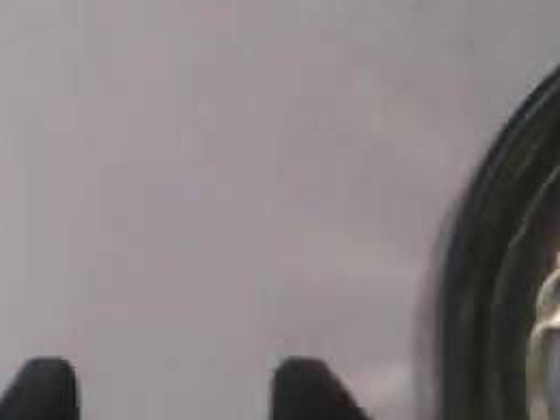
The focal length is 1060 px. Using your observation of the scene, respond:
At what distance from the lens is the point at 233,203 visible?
234mm

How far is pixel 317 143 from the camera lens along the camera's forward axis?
0.240 meters

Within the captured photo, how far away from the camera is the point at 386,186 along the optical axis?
0.787 ft

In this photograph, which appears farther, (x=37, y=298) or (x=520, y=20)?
(x=520, y=20)

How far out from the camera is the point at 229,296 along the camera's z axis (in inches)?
9.03

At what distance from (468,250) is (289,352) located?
0.145 ft

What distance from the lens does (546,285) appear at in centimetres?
23.4

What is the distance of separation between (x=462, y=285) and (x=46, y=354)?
8.9 centimetres

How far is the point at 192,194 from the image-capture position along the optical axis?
0.767 ft

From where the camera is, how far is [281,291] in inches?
9.09

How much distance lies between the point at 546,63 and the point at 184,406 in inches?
4.46

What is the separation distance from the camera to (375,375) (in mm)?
229

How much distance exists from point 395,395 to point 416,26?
0.084 metres

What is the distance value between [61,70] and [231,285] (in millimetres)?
62

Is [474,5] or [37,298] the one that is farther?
[474,5]

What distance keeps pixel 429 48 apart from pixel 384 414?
84 mm

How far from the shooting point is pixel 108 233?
0.751 feet

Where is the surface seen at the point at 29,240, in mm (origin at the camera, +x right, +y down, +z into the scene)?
(-54, 7, 226)

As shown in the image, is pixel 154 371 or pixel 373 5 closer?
pixel 154 371

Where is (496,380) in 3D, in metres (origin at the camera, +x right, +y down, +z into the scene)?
(0.044, 0.035, 0.227)

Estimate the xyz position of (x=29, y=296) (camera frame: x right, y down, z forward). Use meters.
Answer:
(-0.054, 0.019, 0.223)
